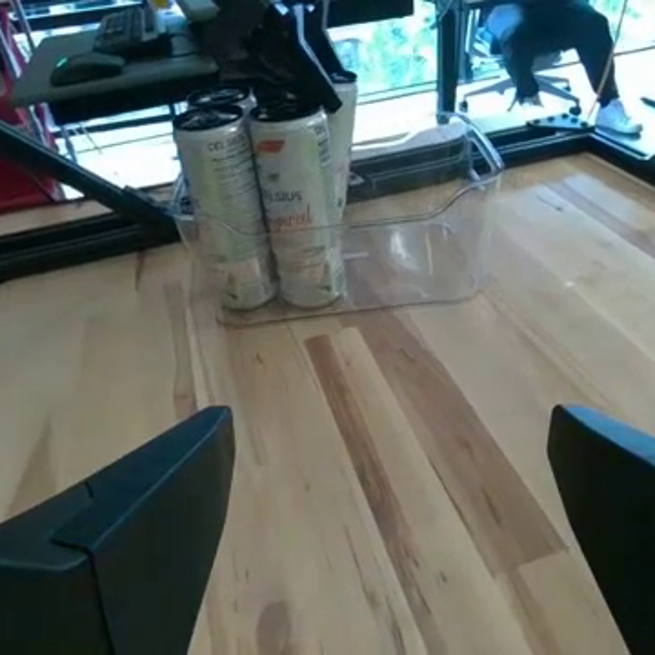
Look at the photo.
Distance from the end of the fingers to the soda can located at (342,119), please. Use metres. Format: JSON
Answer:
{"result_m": 0.389}
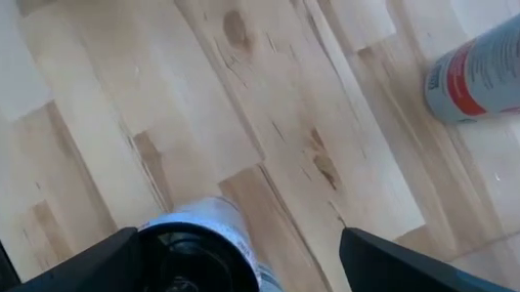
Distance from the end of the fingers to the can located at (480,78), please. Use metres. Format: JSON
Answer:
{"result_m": 0.191}
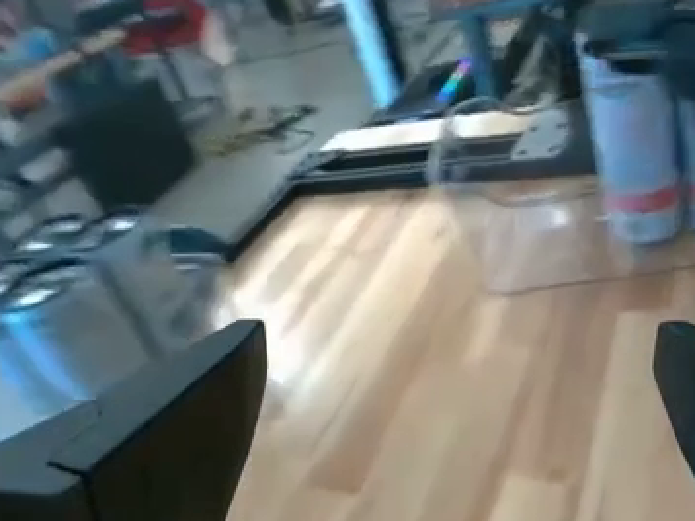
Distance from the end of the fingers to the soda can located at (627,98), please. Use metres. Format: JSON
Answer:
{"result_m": 0.373}
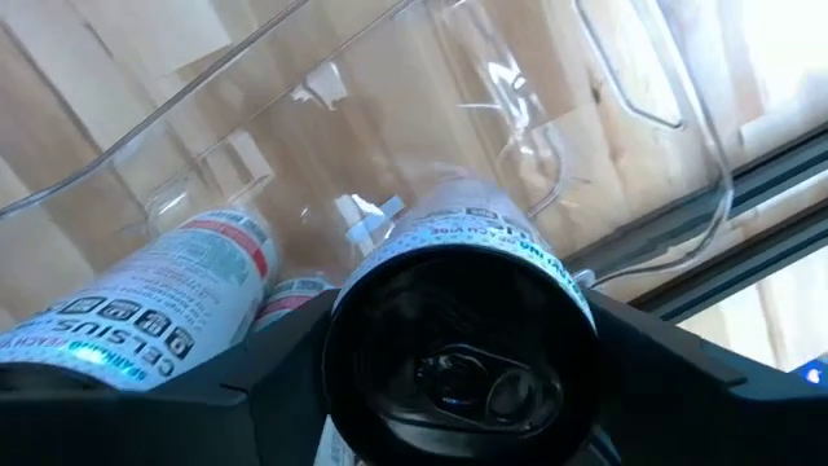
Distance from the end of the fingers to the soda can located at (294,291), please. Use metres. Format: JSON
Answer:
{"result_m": 0.115}
